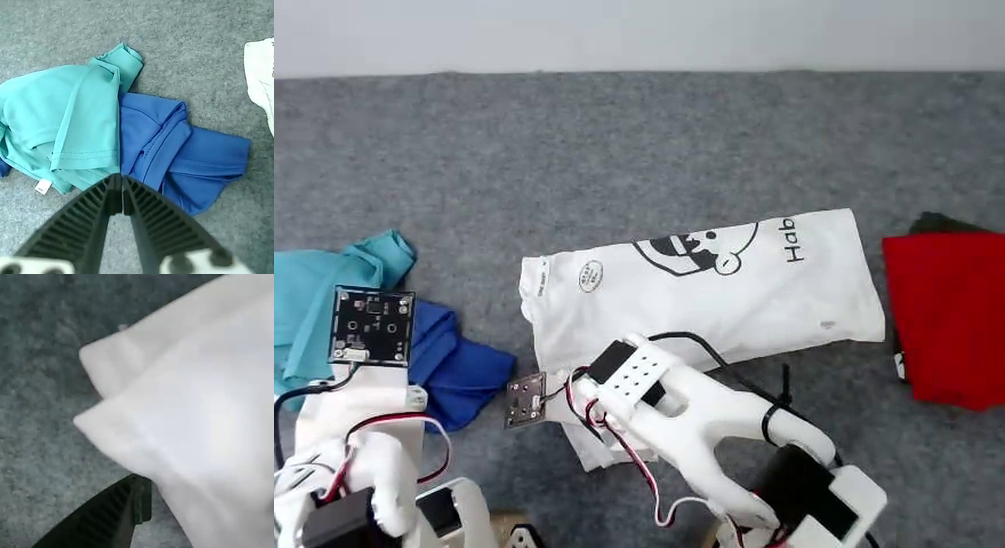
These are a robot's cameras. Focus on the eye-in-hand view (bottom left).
<question>Distance from camera: which is greater, pixel x=121, y=368 or pixel x=46, y=441? Use a full sentence.</question>
<answer>Checking pixel x=121, y=368 against pixel x=46, y=441, the farther from the camera turns out to be pixel x=46, y=441.</answer>
<question>Quick sanity check: pixel x=264, y=341 more than 4 centimetres out from the camera?</question>
<answer>Yes.</answer>
<question>What's the depth to the white shirt at pixel x=241, y=396? I need it in centimeters. Use a full sentence.</question>
<answer>Along the camera's viewing axis, the white shirt at pixel x=241, y=396 is 10.1 centimetres out.</answer>
<question>what's the real distance the white shirt at pixel x=241, y=396 to pixel x=147, y=468
I need it in centimeters. Use a full sentence.</question>
<answer>The actual distance between the white shirt at pixel x=241, y=396 and pixel x=147, y=468 is close to 4.4 centimetres.</answer>
<question>Looking from the camera, how much further away is pixel x=147, y=468 than pixel x=154, y=320? I need it in centimeters. Use a full sentence.</question>
<answer>Seen from the camera, pixel x=147, y=468 lies further off than pixel x=154, y=320 by about 2.7 centimetres.</answer>
<question>Are the camera and pixel x=4, y=518 separated by more than 7 centimetres?</question>
<answer>Yes.</answer>
<question>how far pixel x=46, y=441 from pixel x=4, y=518
I need it in centimeters. Tell me briefly.</question>
<answer>Pixel x=46, y=441 and pixel x=4, y=518 sit about 5.3 centimetres from each other.</answer>
